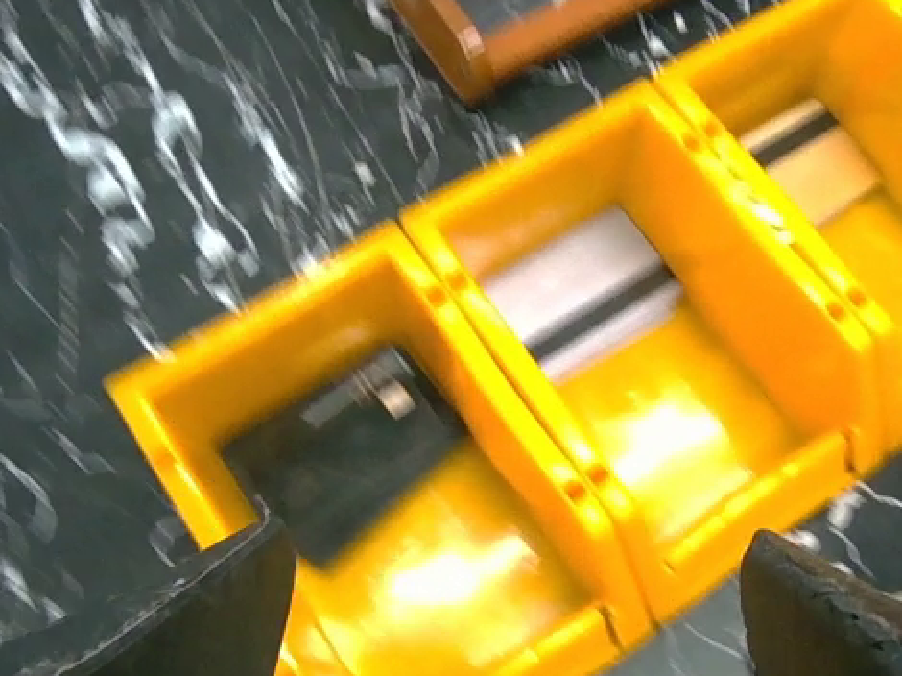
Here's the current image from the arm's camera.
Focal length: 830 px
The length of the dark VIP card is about 8.4 cm.
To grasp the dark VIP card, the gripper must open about 5.8 cm.
